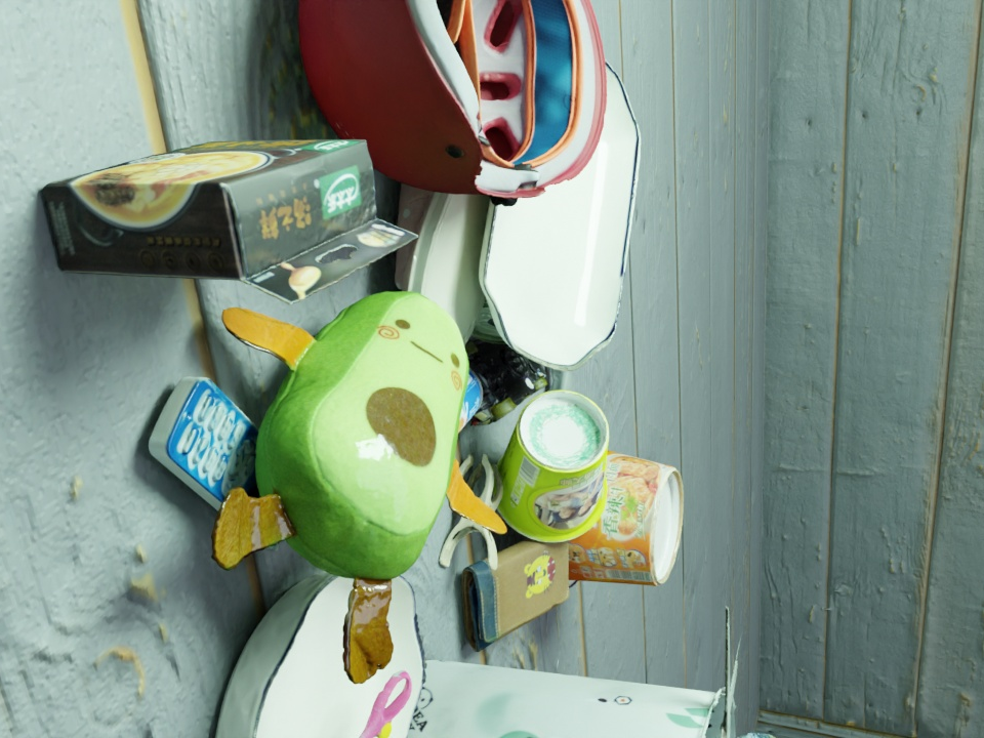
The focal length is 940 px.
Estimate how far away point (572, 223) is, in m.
0.735
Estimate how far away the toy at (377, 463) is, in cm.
55.4
